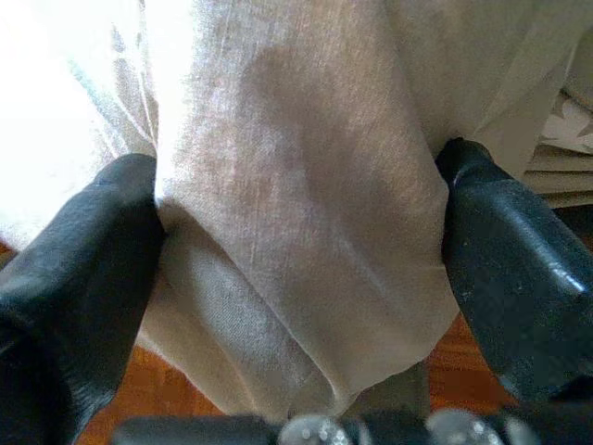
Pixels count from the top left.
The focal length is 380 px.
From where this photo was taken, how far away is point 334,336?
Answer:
~8.8cm
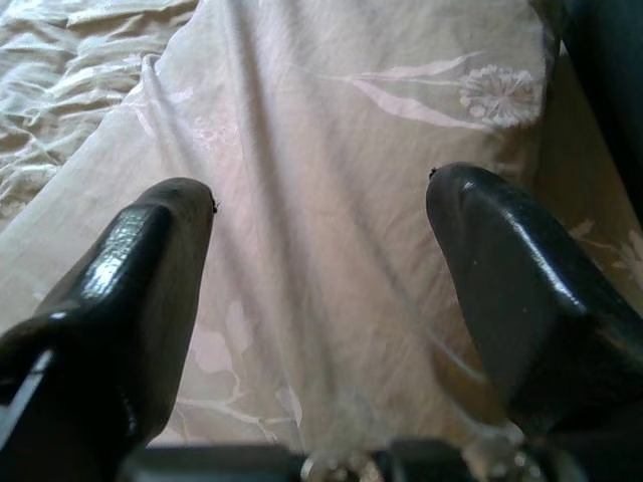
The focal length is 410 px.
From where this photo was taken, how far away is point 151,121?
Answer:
~30.4cm
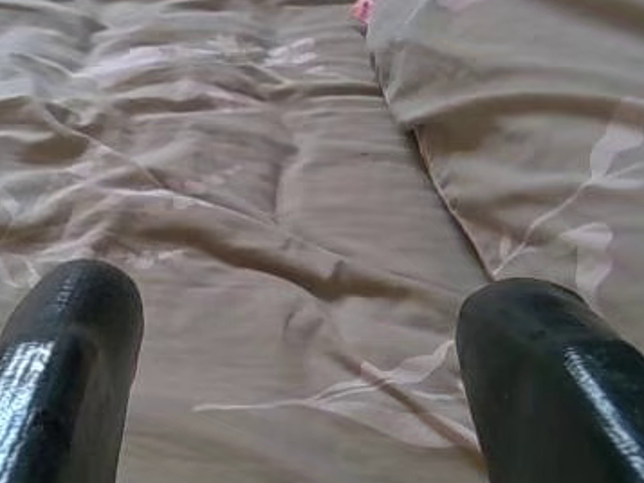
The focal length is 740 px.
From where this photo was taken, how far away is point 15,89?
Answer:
~49.7cm
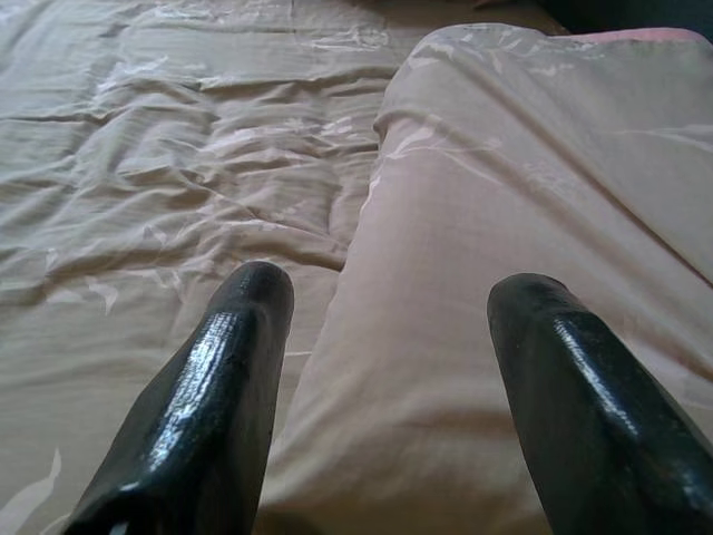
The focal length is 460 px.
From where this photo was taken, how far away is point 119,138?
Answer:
~52.4cm
